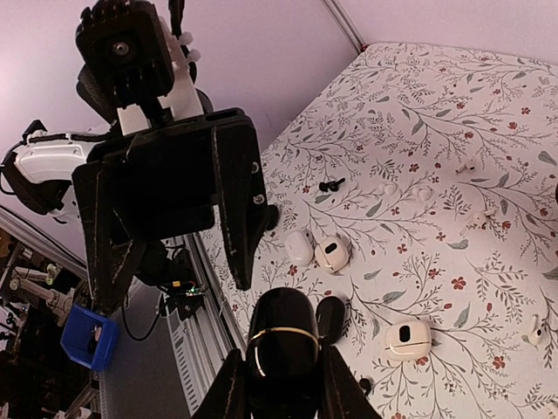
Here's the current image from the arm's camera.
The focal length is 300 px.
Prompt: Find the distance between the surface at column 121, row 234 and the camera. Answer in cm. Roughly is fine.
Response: 16 cm

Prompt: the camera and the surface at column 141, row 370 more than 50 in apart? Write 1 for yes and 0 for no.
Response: 0

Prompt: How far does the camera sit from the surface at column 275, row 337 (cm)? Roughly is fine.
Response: 8 cm

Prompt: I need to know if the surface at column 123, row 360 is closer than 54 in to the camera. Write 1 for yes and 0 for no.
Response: 1

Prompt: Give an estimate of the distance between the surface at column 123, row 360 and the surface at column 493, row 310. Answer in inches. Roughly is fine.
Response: 31 in

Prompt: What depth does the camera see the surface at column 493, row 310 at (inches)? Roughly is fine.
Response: 10 in

